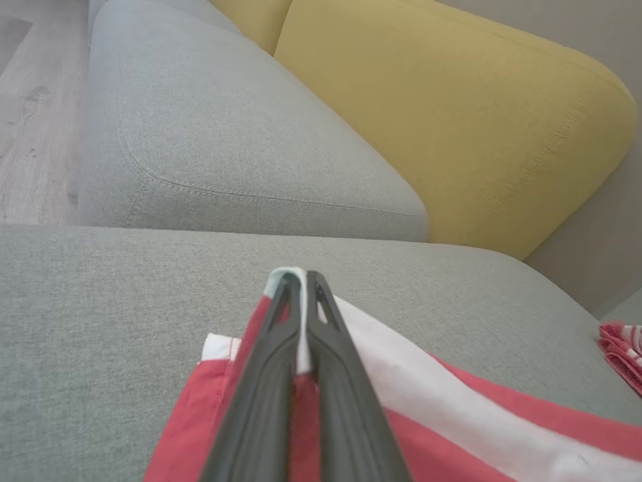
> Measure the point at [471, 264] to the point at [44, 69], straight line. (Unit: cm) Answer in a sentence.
A straight line from the point at [471, 264] to the point at [44, 69] would be 153.0 centimetres long.
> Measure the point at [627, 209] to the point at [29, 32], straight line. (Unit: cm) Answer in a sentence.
A straight line from the point at [627, 209] to the point at [29, 32] would be 215.8 centimetres long.
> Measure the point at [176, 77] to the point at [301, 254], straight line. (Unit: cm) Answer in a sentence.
A straight line from the point at [176, 77] to the point at [301, 254] would be 45.2 centimetres long.
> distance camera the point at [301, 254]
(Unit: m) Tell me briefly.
The point at [301, 254] is at a depth of 0.286 metres.
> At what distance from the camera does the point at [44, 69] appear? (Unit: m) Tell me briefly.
The point at [44, 69] sits 1.117 metres from the camera.
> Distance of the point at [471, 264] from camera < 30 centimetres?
no
